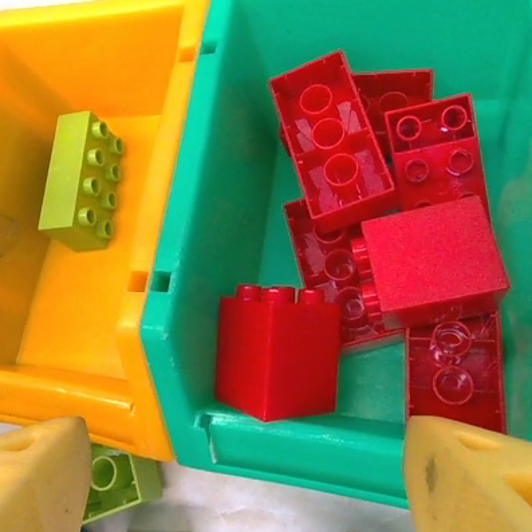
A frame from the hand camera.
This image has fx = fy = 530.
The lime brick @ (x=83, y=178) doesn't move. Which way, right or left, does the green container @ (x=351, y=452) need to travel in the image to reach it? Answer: Left.
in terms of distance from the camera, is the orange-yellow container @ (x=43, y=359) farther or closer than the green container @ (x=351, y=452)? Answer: Farther.
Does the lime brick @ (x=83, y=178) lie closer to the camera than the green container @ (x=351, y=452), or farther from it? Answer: Farther.
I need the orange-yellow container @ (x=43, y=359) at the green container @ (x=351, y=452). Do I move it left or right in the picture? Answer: Right.
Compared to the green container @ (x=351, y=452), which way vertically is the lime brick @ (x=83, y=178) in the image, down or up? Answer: Up.
